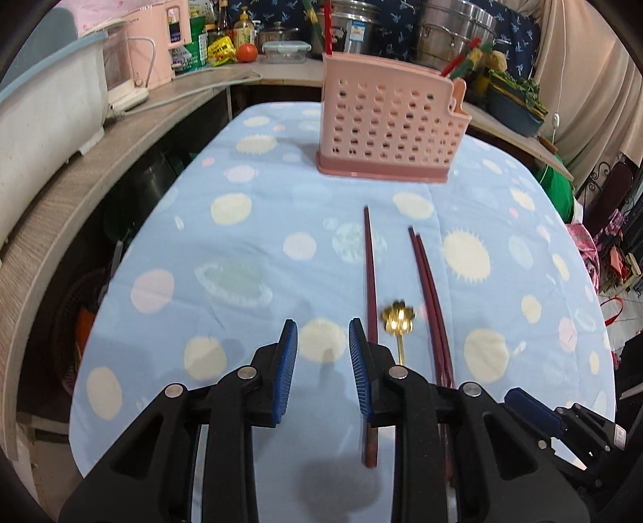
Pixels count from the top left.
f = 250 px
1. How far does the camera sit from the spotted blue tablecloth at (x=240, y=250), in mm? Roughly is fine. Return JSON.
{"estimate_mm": 214}
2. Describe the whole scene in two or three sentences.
A table with a light blue, spotted cover holds a pink perforated basket, some dark red chopsticks and a gold spoon with a flower-shaped bowl. Behind it, a curved counter is crowded with bottles, metal pots and a pink appliance. Black jaws with blue tips reach in from the bottom of the view.
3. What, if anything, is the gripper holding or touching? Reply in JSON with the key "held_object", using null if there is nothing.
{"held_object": null}
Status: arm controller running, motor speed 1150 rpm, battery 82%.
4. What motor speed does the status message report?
The reported motor speed is 1150 rpm.
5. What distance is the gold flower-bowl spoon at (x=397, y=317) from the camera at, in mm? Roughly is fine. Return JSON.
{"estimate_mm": 179}
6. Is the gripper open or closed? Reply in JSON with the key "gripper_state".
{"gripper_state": "open"}
